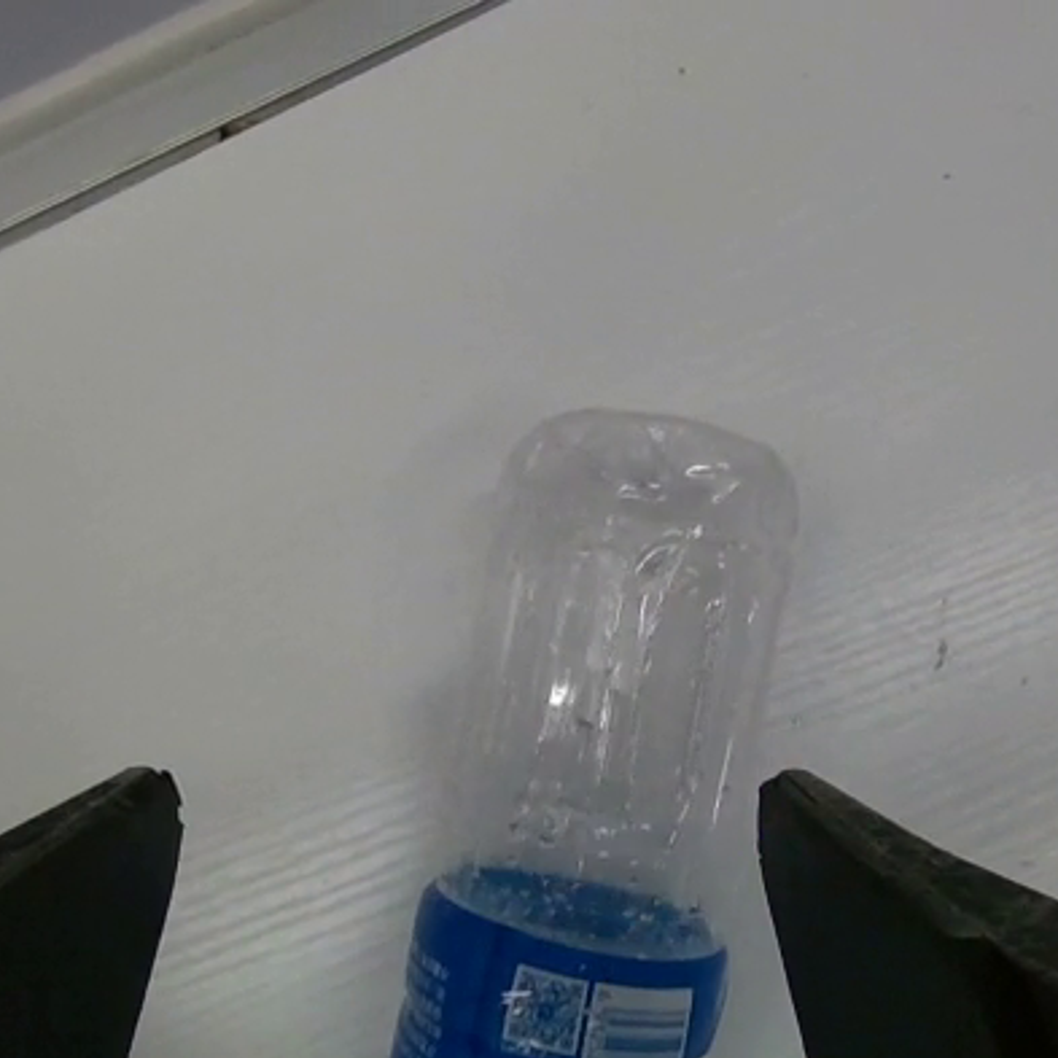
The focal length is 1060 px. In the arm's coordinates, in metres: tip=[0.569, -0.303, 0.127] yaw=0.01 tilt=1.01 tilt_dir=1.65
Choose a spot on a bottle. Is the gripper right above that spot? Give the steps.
Bottle: pixel (569, 962)
Going straight down, the gripper lands at: (528, 777)
Gap right in the image ≈ 0.012 m
Gap up in the image ≈ -0.032 m
Image right, in the arm's axes = (cos(yaw), sin(yaw)) = (cos(0.01), sin(0.01)) = (1.000, 0.010)
Image up, in the arm's axes = (-sin(yaw), cos(yaw)) = (-0.010, 1.000)
Move = gap right × image right + gap up × image up = 0.012 × (1.000, 0.010) + (-0.032) × (-0.010, 1.000) = (0.012, -0.032) m
Target = tip + move = (0.569, -0.303) + (0.012, -0.032) = (0.581, -0.335) m
Length of the move = √(0.012² + (-0.032)²) = 0.034 m
Lined up (within 0.02 m)? 0.034 ≥ 0.02, so no
